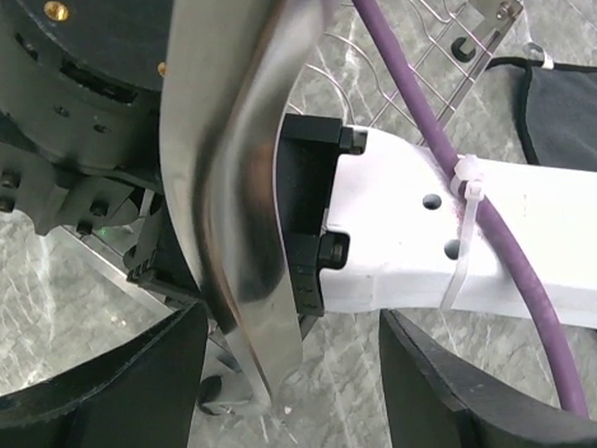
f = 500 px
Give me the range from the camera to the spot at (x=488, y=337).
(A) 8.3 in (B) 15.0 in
(B)

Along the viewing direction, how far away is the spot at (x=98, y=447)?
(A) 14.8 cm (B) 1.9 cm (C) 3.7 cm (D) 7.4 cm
(D)

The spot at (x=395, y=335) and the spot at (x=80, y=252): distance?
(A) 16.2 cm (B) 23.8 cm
(B)

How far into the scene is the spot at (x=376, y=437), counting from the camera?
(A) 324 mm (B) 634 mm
(A)

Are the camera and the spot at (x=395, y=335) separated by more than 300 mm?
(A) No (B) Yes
(A)

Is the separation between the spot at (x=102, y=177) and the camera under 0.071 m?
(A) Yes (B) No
(B)

